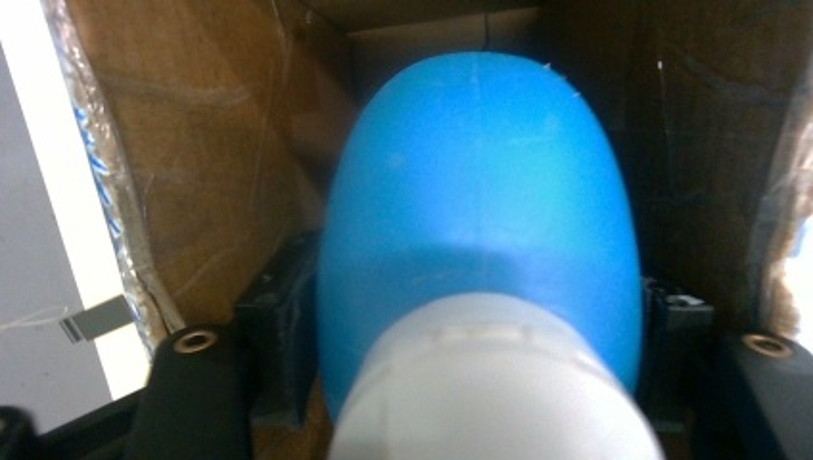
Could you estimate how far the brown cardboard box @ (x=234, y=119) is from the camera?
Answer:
Approximately 3.8 inches.
